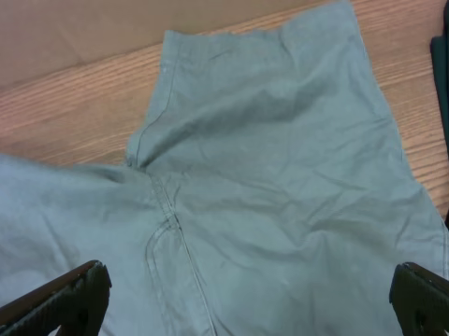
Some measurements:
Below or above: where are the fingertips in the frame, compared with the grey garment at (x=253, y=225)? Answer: below
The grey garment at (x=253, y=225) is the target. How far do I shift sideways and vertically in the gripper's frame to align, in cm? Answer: 0.3 cm to the right, then 12.7 cm down
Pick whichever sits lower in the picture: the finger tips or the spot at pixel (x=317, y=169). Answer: the finger tips
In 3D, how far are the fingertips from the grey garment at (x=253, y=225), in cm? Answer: about 24.2 cm
